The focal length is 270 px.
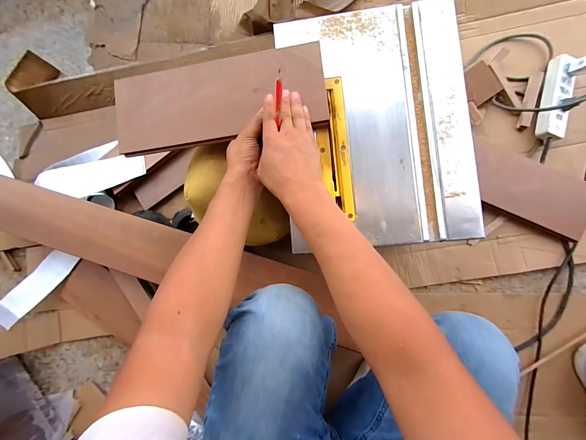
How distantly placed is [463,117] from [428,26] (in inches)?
6.09

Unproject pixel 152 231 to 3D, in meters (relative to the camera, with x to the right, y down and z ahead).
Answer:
(-0.320, 0.025, 0.623)

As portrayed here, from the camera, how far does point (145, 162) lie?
707 millimetres

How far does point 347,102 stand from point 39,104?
85.1cm

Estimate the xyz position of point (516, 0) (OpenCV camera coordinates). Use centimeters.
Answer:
(53.6, -52.4, 65.4)

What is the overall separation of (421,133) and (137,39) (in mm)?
812

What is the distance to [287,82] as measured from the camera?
17.04 inches

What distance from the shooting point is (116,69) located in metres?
0.730

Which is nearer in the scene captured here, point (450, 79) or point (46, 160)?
point (450, 79)

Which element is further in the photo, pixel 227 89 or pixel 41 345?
pixel 41 345

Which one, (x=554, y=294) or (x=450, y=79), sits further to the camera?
(x=554, y=294)

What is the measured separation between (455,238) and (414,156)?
0.139m

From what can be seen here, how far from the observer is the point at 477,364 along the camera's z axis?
1.038ft

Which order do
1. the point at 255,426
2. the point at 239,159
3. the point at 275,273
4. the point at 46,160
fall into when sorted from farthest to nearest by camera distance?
the point at 46,160, the point at 275,273, the point at 239,159, the point at 255,426

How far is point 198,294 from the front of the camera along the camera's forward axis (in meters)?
0.329

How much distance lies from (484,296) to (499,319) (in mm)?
59

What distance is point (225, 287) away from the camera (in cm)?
35.1

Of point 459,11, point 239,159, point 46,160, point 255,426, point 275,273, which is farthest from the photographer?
point 46,160

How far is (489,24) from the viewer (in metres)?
0.674

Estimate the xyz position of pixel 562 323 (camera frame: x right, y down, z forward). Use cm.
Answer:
(60.2, 23.1, 61.2)

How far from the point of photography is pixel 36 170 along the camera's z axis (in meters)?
0.779

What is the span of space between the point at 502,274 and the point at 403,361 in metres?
0.535

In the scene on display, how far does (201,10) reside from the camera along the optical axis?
74.8 centimetres
